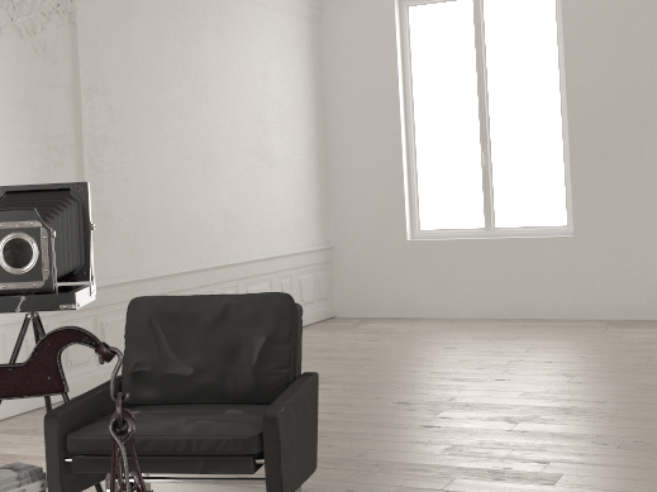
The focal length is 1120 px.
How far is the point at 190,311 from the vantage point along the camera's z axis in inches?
204

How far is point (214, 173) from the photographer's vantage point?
10067 millimetres

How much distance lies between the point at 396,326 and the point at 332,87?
2781 mm

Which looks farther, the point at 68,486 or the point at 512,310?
the point at 512,310

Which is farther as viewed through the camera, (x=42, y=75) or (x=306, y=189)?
(x=306, y=189)

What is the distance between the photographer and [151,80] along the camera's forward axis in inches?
359

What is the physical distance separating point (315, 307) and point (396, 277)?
934mm

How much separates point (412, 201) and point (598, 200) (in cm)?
198

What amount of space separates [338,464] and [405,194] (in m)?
6.45

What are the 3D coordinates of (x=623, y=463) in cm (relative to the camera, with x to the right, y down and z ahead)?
(144, 107, 571)

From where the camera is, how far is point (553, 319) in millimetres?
11449

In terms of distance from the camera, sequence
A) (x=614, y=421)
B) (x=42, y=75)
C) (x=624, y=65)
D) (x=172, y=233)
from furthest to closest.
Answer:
(x=624, y=65), (x=172, y=233), (x=42, y=75), (x=614, y=421)

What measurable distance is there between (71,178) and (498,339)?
4191 millimetres

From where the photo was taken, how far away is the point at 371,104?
12.1m

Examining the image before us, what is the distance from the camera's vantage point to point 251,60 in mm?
10776

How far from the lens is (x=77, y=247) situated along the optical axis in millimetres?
5428

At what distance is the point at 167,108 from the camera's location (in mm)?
9353

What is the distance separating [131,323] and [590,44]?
727 centimetres

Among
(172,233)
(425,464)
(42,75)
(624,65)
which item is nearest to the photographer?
(425,464)

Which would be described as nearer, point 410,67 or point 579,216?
point 579,216

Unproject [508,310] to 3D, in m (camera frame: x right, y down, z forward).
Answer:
(1.83, 0.65, 11.67)

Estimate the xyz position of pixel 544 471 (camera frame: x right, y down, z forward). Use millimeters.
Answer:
(1046, 1090, 5616)

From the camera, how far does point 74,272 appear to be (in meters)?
5.48
